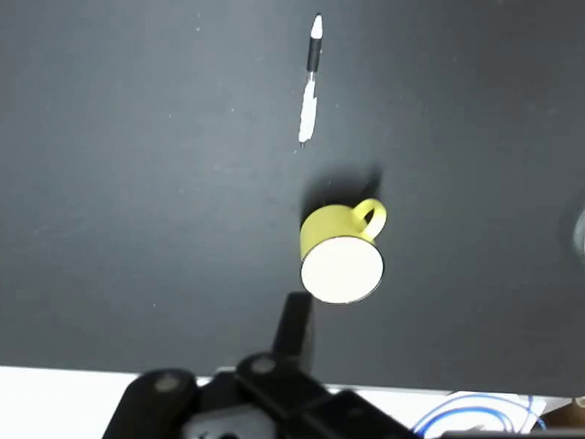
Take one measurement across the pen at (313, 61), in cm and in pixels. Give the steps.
Actual size ≈ 13.3 cm
Endpoints: (305, 141), (318, 13)
Size in the image = √((318 - 305)² + (141 - 13)²) = 129 px
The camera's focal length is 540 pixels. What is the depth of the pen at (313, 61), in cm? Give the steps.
Distance from the camera = focal length · actual size / size in the image = 540 · 13.3 / 129 = 55.7 cm
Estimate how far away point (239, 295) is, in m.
0.717
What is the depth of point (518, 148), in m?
0.662
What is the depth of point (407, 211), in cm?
68.5
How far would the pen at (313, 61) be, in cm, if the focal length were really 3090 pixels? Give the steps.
Distance from the camera = focal length · actual size / size in the image = 3090 · 13.3 / 129 = 318.6 cm
